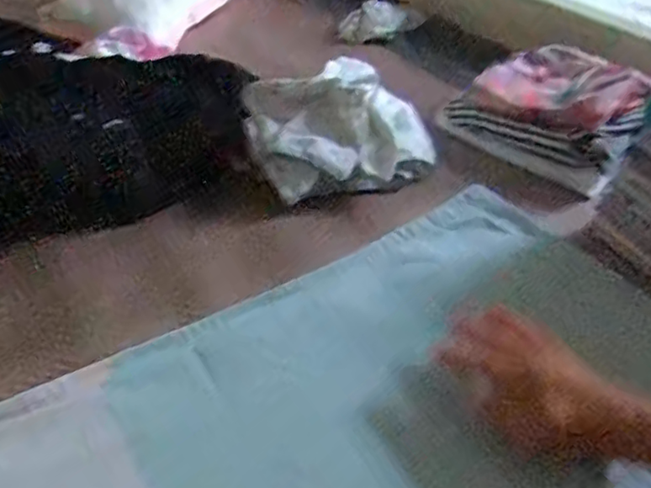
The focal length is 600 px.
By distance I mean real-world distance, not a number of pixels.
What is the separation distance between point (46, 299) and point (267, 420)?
10.65 inches

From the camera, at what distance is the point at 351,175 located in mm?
697

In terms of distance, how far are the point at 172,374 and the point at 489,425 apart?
0.264 meters

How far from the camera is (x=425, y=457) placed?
47.2 cm

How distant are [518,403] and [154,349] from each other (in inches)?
12.10

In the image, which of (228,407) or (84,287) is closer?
(228,407)

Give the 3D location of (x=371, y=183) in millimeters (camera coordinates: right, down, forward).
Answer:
(54, -72, 713)

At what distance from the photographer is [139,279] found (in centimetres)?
63.2

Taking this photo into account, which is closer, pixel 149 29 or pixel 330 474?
pixel 330 474

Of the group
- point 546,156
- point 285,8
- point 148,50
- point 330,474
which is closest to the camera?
point 330,474

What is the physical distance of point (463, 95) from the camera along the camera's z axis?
841mm

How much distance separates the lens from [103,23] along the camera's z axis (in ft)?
3.677

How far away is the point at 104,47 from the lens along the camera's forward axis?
0.975m

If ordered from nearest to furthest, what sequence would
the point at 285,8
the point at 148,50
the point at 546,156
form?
the point at 546,156, the point at 148,50, the point at 285,8

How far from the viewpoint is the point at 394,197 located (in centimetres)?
71.5

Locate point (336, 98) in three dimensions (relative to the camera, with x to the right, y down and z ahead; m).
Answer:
(0.013, -0.172, 0.710)

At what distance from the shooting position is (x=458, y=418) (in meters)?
0.476

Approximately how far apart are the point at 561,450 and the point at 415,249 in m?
0.278

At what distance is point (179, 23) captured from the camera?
107.2cm

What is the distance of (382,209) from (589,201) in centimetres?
24.6

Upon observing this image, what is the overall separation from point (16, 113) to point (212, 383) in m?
0.416

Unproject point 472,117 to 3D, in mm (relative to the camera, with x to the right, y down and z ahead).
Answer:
(199, -171, 814)

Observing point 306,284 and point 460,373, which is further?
point 306,284
